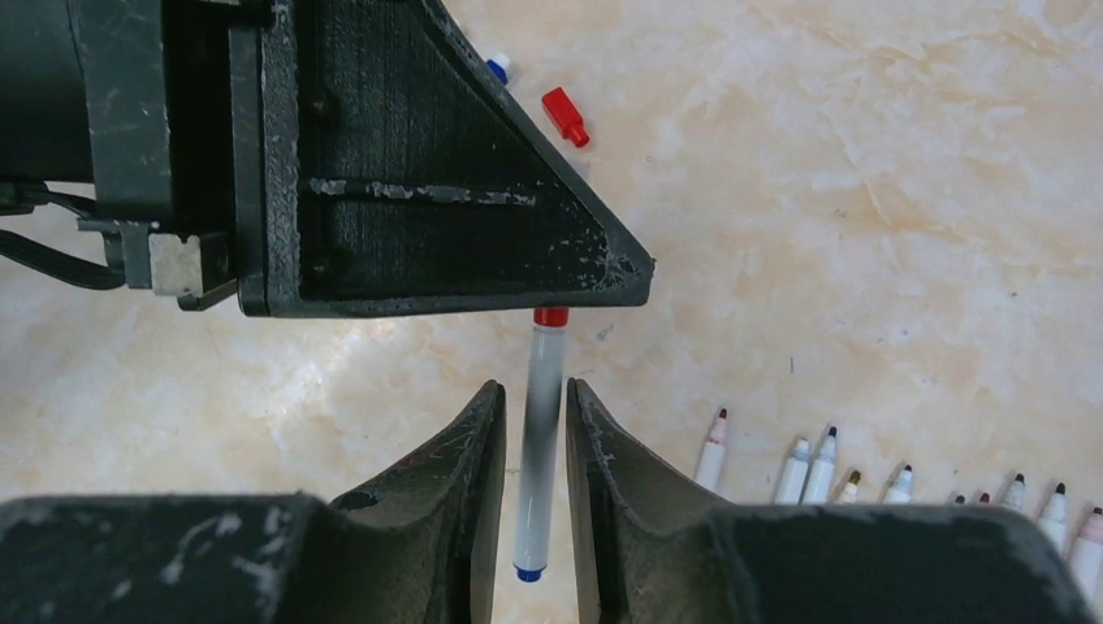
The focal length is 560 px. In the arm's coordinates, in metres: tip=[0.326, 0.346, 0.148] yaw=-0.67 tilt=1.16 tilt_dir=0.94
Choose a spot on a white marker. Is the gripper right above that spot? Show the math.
White marker: at (545, 360)
Where the gripper would land: (537, 393)
Error right in the image ≈ 0.003 m
Error up in the image ≈ 0.007 m
Image right, in the arm's axes = (cos(yaw), sin(yaw)) = (cos(-0.67), sin(-0.67)) = (0.784, -0.621)
Image up, in the arm's axes = (-sin(yaw), cos(yaw)) = (0.621, 0.784)
Move = error right × image right + error up × image up = 0.003 × (0.784, -0.621) + 0.007 × (0.621, 0.784) = (0.007, 0.004) m
Goal = tip + move = (0.326, 0.346) + (0.007, 0.004) = (0.333, 0.350) m
Length of the move = √(0.007² + 0.004²) = 0.008 m
Lined up (within 0.02 m)? 0.008 < 0.02, so yes
